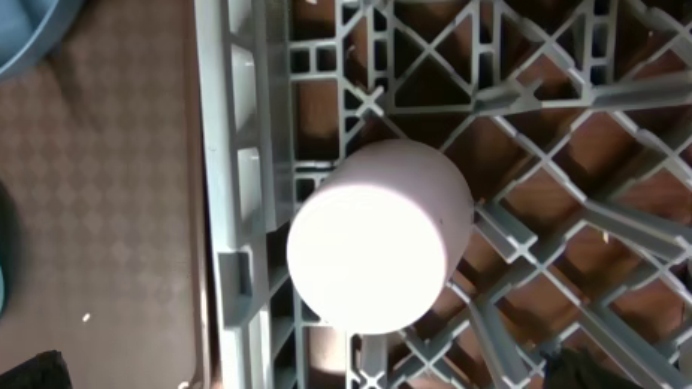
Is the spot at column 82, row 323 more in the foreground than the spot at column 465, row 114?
No
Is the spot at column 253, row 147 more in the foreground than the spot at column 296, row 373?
Yes
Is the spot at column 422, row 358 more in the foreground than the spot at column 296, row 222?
No
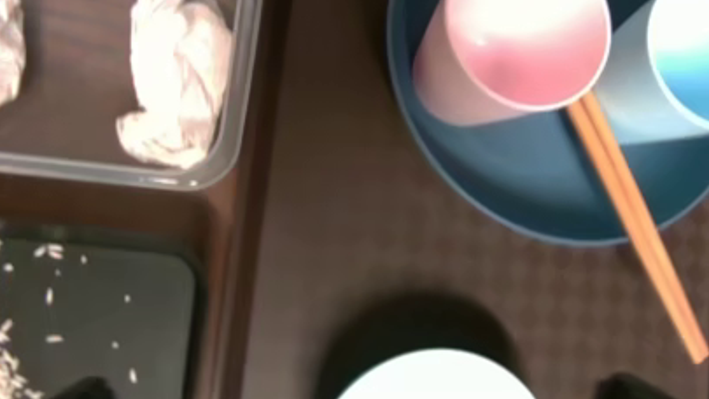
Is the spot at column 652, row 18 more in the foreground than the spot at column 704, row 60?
Yes
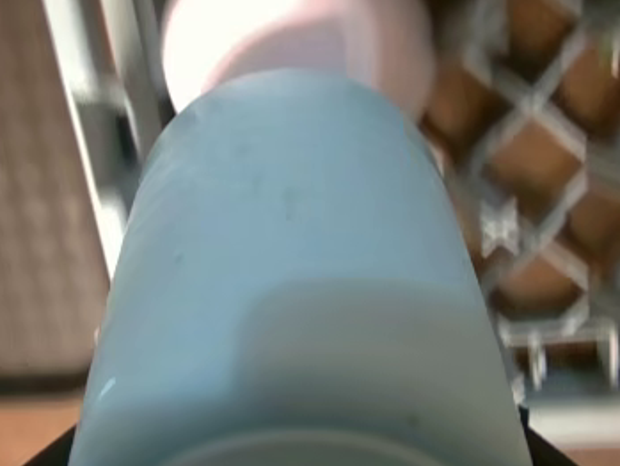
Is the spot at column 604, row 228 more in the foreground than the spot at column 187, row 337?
No
